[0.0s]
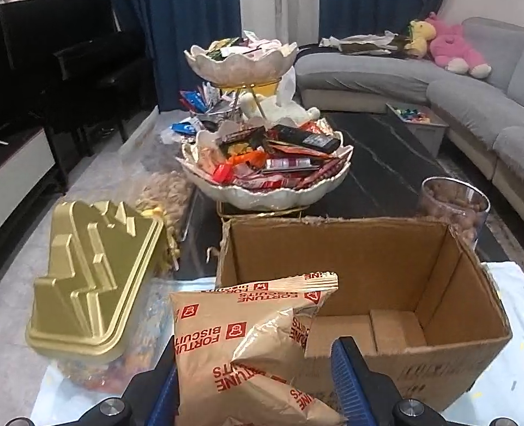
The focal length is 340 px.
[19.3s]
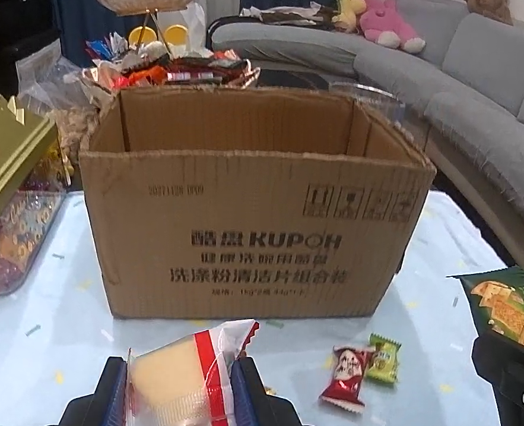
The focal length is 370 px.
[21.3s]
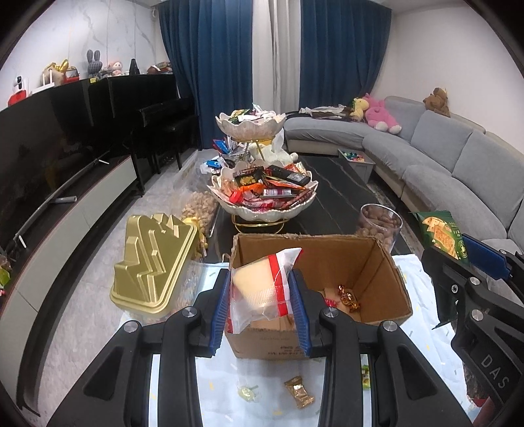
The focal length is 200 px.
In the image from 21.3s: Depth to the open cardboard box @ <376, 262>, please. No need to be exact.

29 cm.

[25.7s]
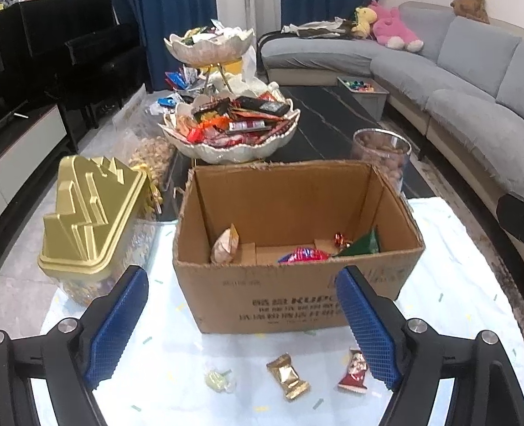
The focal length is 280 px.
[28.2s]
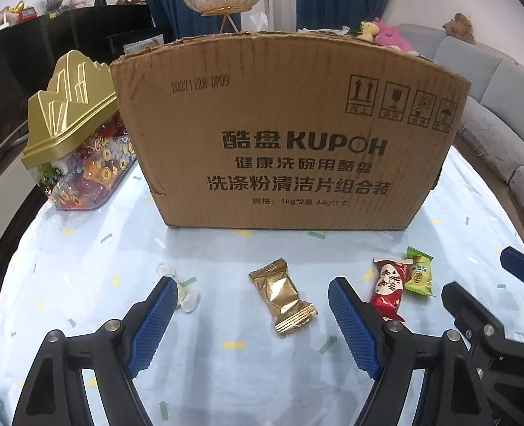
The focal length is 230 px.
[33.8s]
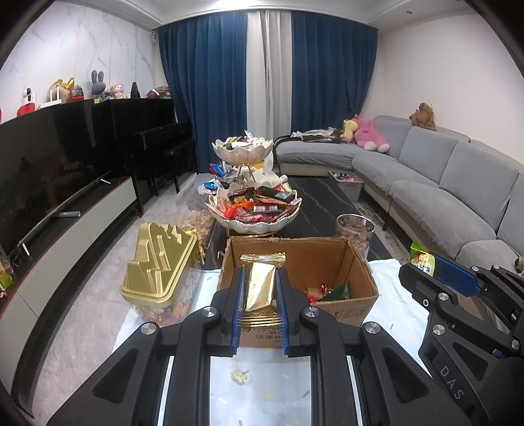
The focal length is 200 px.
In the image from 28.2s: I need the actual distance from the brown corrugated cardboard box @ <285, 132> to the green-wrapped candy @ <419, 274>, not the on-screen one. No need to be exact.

15 cm.

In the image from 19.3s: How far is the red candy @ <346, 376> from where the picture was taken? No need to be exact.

24 cm.

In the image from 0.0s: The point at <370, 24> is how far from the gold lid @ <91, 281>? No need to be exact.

269 cm.

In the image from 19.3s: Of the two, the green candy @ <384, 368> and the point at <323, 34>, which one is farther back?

The point at <323, 34>.

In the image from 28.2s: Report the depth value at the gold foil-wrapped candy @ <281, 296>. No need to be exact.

15 cm.

